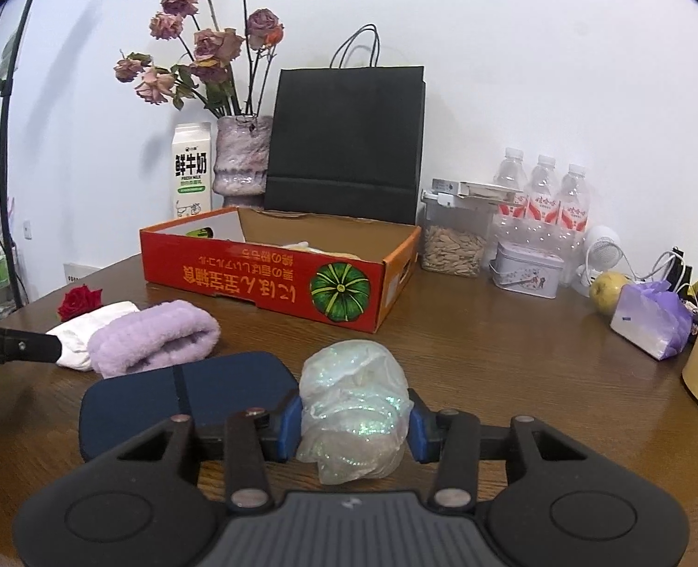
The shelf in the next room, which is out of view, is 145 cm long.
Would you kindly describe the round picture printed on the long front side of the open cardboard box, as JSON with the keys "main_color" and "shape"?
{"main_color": "green", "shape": "round"}

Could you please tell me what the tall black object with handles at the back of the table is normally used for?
It is normally used for carrying shopping or gifts.

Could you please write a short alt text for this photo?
A robot gripper holds a shiny, translucent wrapped item above a wooden table with assorted household things on it.

Please determine how far apart the navy pouch seen at (185, 399) and the red box seen at (277, 273) are. Use centimeters. No need to be exact. Return JSON.
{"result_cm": 18}

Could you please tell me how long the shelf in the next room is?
145 cm

Estimate the distance from the camera to the navy pouch seen at (185, 399). Use centimeters. No need to be exact. Return JSON.
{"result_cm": 17}

